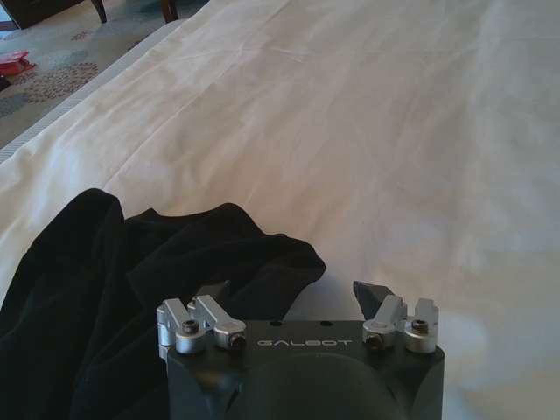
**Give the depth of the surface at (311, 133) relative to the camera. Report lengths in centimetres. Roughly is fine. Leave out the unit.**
43

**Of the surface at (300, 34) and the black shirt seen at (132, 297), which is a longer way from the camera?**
surface at (300, 34)

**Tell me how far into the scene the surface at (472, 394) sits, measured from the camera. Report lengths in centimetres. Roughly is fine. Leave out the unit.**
22

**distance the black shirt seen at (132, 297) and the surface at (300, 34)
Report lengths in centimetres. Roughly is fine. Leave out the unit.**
56

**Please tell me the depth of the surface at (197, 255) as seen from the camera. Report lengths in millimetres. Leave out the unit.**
260

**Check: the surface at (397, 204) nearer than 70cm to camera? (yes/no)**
Yes.

